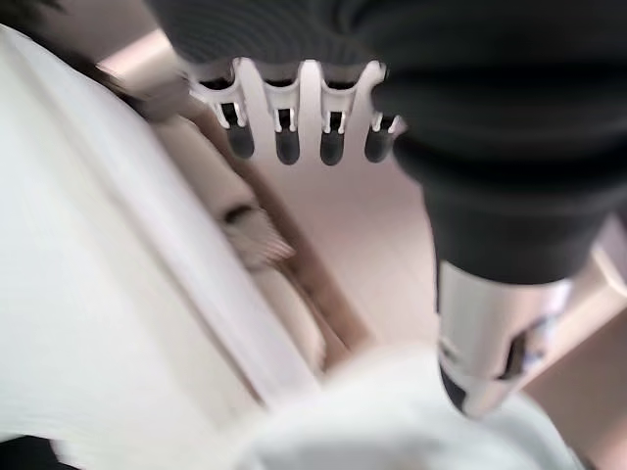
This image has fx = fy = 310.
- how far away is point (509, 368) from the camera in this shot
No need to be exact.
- Roughly 0.14 m from the viewpoint.
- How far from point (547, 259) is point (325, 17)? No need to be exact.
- ~0.07 m
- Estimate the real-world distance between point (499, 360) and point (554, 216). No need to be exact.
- roughly 0.10 m
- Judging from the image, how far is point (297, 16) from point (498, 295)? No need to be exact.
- Estimated: 0.09 m.
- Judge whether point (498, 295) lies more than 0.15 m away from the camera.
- No.
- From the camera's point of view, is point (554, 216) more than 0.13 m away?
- No.
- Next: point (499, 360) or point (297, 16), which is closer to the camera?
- point (297, 16)
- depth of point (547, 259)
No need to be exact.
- It's about 0.07 m away.
